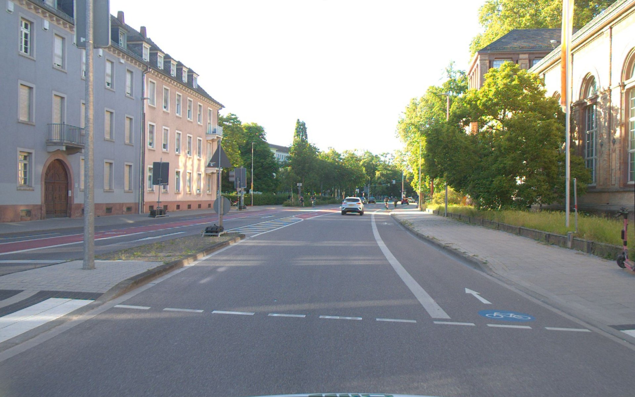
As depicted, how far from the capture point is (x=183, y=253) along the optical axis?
1205cm

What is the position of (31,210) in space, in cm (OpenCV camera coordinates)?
(-1586, 78, 2911)

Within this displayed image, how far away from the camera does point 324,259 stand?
1298 centimetres

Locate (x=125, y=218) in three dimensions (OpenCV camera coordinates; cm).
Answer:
(-1356, 154, 3668)

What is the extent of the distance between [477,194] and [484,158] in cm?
214

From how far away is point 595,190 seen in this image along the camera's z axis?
27496 mm

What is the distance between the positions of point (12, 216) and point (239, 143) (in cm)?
4889

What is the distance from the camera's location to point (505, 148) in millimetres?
26038

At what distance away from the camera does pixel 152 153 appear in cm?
4423

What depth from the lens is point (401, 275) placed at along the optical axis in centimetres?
1076

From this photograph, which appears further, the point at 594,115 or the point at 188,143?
the point at 188,143

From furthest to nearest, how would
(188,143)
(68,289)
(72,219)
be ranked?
(188,143), (72,219), (68,289)

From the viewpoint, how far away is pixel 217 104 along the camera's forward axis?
60.7 m

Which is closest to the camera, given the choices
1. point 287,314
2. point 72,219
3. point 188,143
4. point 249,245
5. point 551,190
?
point 287,314

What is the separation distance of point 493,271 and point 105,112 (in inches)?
1259

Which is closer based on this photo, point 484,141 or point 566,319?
point 566,319

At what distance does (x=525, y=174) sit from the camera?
25594 mm

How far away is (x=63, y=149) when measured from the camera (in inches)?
1201

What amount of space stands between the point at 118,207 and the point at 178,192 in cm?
1105

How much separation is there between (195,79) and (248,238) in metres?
40.8

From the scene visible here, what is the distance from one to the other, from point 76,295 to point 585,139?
29071 millimetres

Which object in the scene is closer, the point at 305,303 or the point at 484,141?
the point at 305,303

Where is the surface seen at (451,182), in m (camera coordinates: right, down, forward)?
(8.15, -0.80, 33.75)
